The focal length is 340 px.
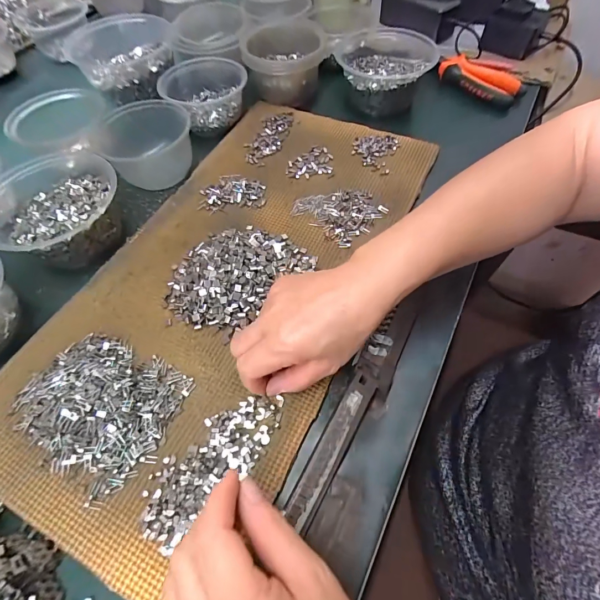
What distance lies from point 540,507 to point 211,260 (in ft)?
0.99

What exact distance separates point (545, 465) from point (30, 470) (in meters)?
0.35

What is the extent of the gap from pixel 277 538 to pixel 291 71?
0.50 m

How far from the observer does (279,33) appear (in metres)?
0.48

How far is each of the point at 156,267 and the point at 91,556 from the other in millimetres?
244

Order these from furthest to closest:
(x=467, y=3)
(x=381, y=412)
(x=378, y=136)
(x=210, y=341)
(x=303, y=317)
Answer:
1. (x=467, y=3)
2. (x=378, y=136)
3. (x=210, y=341)
4. (x=381, y=412)
5. (x=303, y=317)

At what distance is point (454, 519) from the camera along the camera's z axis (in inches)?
11.48

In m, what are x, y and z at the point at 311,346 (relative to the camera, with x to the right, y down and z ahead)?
(0.008, 0.031, 0.231)

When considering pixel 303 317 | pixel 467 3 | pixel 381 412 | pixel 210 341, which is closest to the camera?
pixel 303 317

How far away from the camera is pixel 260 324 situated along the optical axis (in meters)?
0.24

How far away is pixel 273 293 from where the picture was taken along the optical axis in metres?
0.25

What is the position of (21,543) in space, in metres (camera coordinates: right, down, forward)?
(-0.190, 0.167, 0.234)

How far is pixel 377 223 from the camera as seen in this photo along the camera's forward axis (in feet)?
1.23

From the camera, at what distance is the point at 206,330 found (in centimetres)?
31.5

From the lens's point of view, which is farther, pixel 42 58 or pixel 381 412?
pixel 42 58

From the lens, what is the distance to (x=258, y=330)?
245mm

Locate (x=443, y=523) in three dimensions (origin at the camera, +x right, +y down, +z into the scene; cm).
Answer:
(12.6, 19.7, 30.1)

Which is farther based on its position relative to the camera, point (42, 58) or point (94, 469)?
point (42, 58)

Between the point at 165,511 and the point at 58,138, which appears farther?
the point at 58,138

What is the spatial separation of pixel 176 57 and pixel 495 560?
0.69 m

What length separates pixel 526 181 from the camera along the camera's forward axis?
0.844 feet

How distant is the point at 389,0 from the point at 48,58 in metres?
0.58

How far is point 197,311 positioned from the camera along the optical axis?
31.6 centimetres
